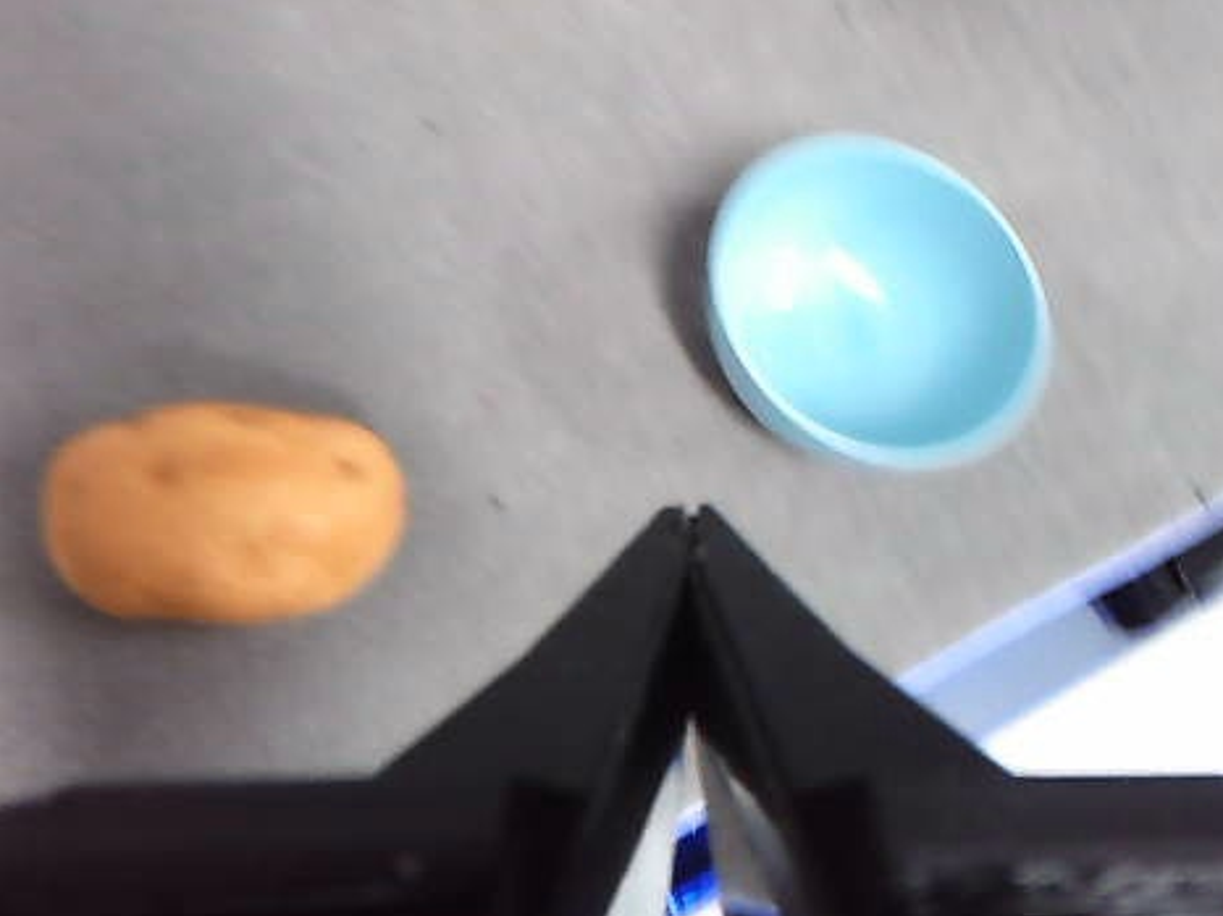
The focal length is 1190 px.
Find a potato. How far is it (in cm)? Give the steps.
Location: (224, 510)
Opposite edges: (224, 402), (224, 623)
Apparent span = 623 - 402 = 221 px
Actual span ~ 5.9 cm
Distance = focal length * actual span / apparent span = 1190 * 5.9 / 221 = 31.8 cm
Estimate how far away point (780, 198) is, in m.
0.426
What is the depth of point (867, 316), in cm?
44.8
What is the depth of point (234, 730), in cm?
34.4
